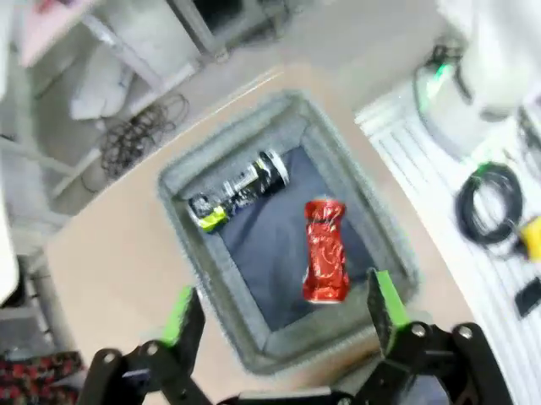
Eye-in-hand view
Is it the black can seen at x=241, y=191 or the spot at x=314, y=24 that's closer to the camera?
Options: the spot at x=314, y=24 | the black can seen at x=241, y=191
the black can seen at x=241, y=191
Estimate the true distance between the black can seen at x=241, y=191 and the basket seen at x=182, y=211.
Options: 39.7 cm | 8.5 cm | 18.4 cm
8.5 cm
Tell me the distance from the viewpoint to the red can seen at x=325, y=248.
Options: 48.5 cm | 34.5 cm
34.5 cm
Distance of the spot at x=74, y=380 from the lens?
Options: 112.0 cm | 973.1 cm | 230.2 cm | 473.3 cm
112.0 cm
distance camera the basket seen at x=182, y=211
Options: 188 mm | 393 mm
393 mm
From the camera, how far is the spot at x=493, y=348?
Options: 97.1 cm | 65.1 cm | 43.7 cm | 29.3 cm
43.7 cm
